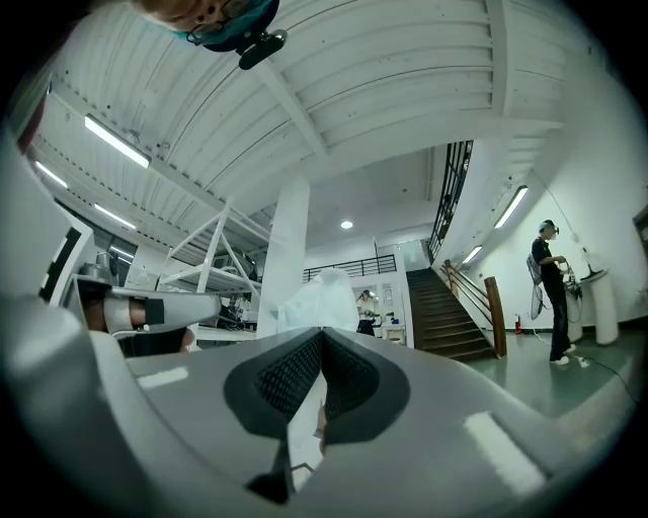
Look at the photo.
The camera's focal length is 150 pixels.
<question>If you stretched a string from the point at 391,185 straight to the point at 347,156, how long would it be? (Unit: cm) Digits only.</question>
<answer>457.7</answer>
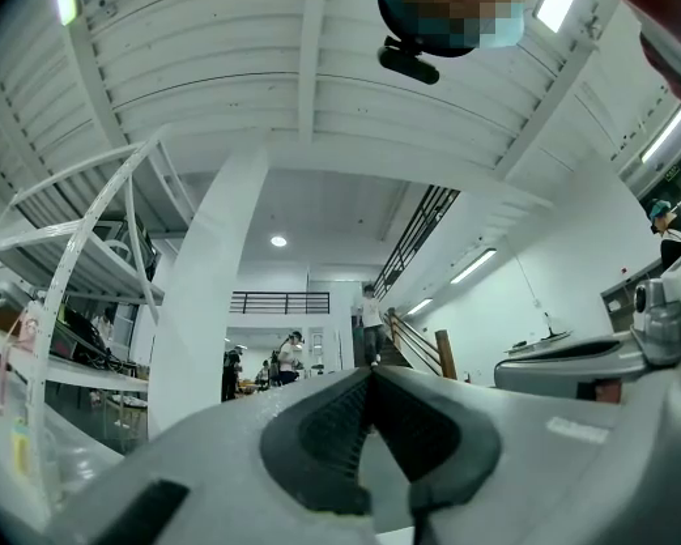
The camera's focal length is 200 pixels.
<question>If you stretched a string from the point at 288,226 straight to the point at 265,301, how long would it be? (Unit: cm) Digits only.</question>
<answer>252.2</answer>
